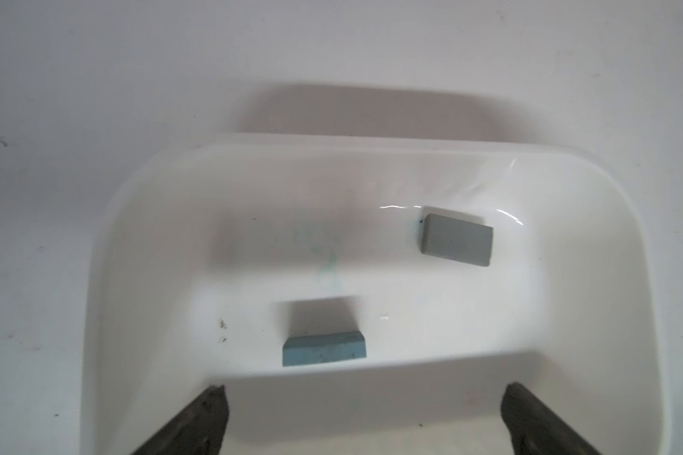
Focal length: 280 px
Which way, leftward or rightward in the camera's view, must the grey eraser @ 455,239 be slid to knock into the blue eraser @ 325,348?
leftward

Which way would a fan aimed from the blue eraser @ 325,348 at the grey eraser @ 455,239 push the air, right or left as seen by the camera?
right

